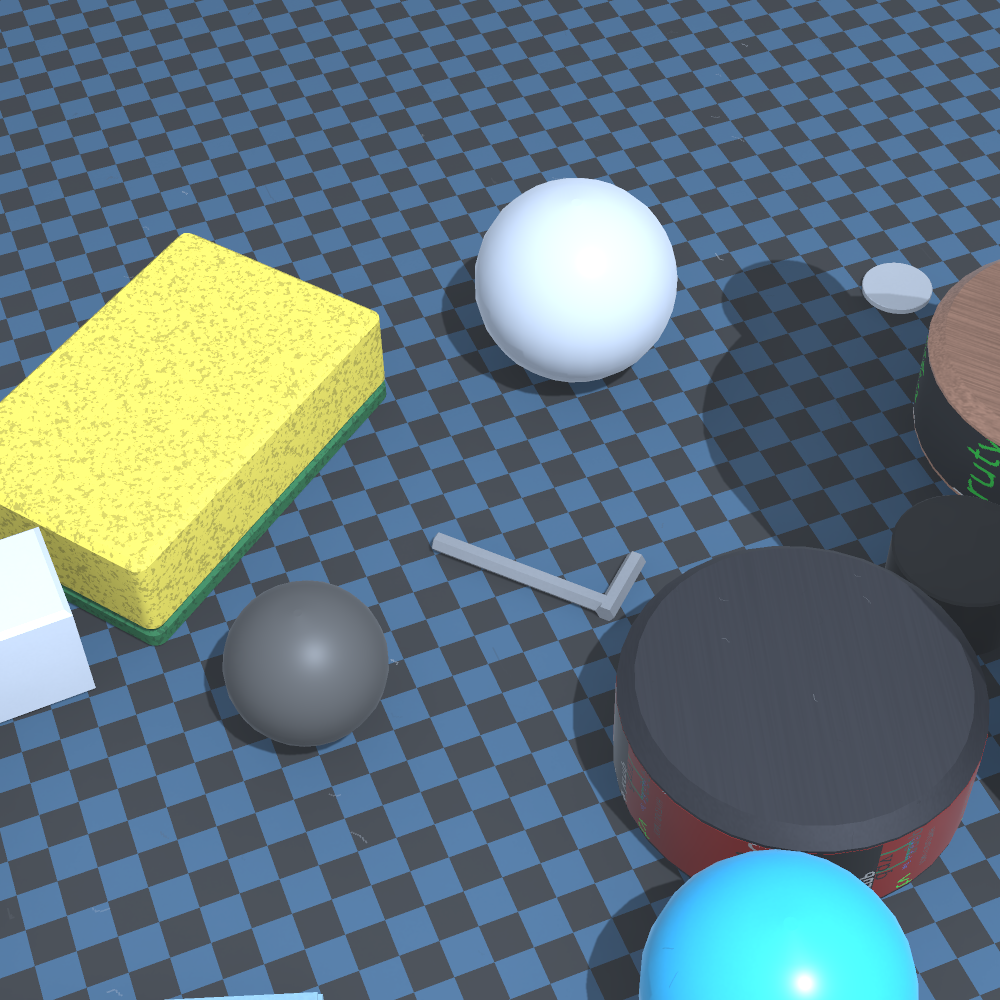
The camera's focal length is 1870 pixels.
What is the depth value of the hex key seen at (546, 580)?
Options: 0.747 metres | 0.485 metres | 0.315 metres | 1.150 metres
Answer: 0.485 metres
At what distance from the camera does the point at (684, 742) appear?
Options: 0.844 metres | 0.416 metres
Answer: 0.416 metres
I'm wondering how far the hex key seen at (546, 580) is from the ball seen at (305, 663).
Options: 0.080 metres | 0.137 metres
Answer: 0.080 metres
How far is the point at (27, 939) from where the picture was taken?
Options: 0.426 metres | 1.356 metres | 0.627 metres | 0.922 metres
Answer: 0.426 metres
I need to know: is the point at (287, 286) over 0.2 metres from the camera?
Options: No | Yes
Answer: Yes
Relative to the camera, is the coin seen at (897, 288) farther off than the cylinder seen at (954, 561)?
Options: Yes | No
Answer: Yes
